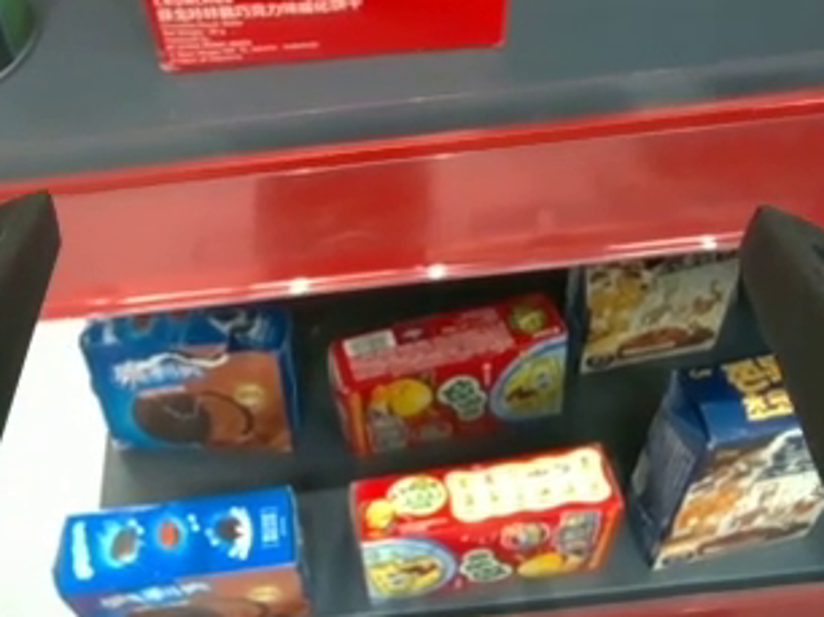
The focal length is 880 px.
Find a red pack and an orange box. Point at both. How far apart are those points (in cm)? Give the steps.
Red pack: pixel (451, 375), depth ≈ 56.1 cm
Orange box: pixel (464, 526), depth ≈ 47.7 cm
Offset across the image ≈ 7.3 cm
Depth offset = 56.1 - 47.7 = 8.4 cm
Straight-line distance = √(offset across the image² + depth offset²) = √(7.3² + 8.4²) = 11.1 cm
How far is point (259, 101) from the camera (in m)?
0.236
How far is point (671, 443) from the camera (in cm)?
46.0
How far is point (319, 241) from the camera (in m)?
0.239
